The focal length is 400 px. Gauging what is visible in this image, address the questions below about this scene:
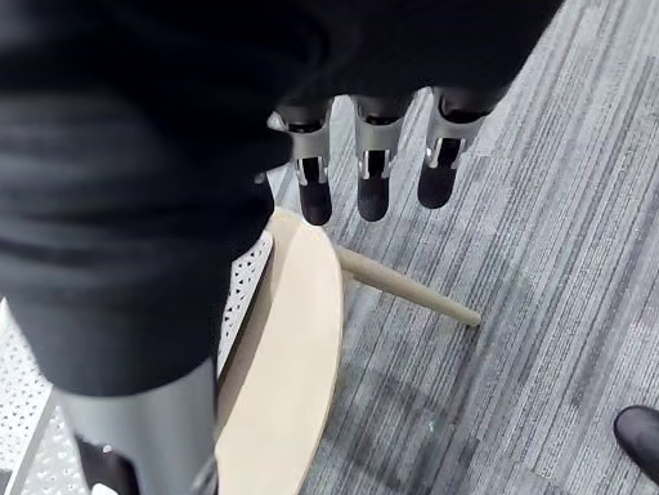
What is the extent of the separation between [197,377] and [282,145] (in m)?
0.038

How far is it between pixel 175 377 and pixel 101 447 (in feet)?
0.055

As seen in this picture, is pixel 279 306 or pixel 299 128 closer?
pixel 299 128

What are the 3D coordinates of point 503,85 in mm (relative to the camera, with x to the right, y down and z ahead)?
(40, -37, 100)

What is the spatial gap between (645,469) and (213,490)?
630 millimetres

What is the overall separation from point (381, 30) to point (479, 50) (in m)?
0.022

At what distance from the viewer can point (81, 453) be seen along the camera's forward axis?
0.061 meters

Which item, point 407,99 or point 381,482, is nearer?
point 407,99

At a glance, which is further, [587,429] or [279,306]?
[587,429]

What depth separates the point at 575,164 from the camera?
648mm

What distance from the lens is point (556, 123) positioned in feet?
2.229

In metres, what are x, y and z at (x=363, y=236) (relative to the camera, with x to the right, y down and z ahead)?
(0.063, -0.020, 0.765)

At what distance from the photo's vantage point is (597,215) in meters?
0.613

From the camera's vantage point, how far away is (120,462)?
60 mm

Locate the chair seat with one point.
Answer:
(287,379)

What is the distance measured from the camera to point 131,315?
0.167 feet

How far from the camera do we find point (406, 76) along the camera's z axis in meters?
0.087

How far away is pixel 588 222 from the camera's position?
0.616m
